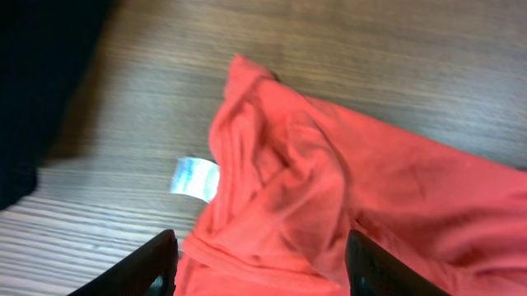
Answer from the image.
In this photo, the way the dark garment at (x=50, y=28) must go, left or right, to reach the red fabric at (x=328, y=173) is right.
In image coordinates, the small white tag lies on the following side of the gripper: left.
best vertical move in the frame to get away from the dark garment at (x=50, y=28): down
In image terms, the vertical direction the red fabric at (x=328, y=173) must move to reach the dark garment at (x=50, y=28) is up.
